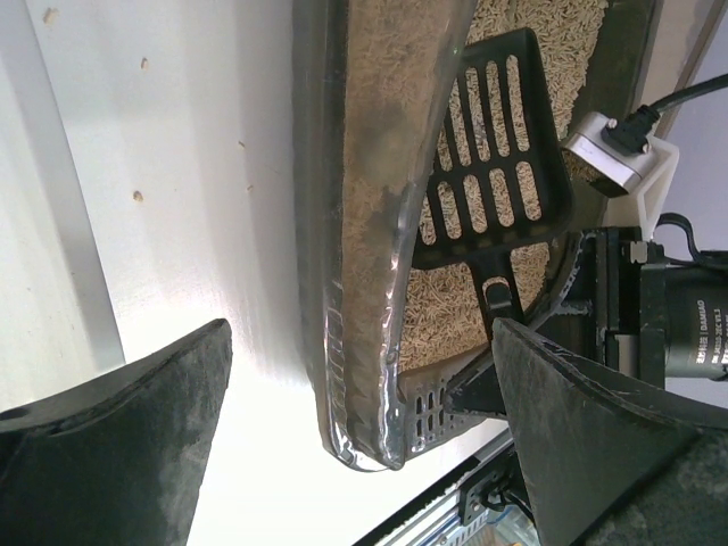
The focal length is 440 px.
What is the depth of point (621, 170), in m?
0.210
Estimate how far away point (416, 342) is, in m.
0.314
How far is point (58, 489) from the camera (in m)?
0.066
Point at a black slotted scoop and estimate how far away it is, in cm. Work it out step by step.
Pixel: (504, 179)
Opposite edges: (476, 288), (539, 49)
Apparent span = sqrt((539 - 476)^2 + (288 - 49)^2) = 247 px
True span: about 12.9 cm
Distance from the camera = focal length * true span / apparent span = 440 * 12.9 / 247 = 23.0 cm
